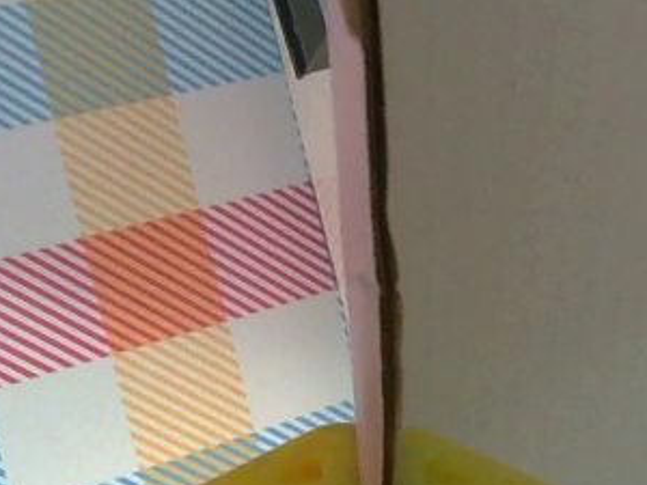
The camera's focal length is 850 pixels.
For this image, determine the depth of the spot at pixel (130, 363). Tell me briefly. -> The spot at pixel (130, 363) has a depth from the camera of 63.5 centimetres.
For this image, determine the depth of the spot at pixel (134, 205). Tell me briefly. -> The spot at pixel (134, 205) has a depth from the camera of 63.0 centimetres.
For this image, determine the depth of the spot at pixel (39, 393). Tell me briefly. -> The spot at pixel (39, 393) has a depth from the camera of 61.9 centimetres.
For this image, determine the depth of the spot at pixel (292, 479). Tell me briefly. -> The spot at pixel (292, 479) has a depth from the camera of 8.1 centimetres.
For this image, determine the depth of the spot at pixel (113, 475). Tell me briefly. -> The spot at pixel (113, 475) has a depth from the camera of 63.5 centimetres.
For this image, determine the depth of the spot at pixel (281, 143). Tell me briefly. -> The spot at pixel (281, 143) has a depth from the camera of 65.7 centimetres.
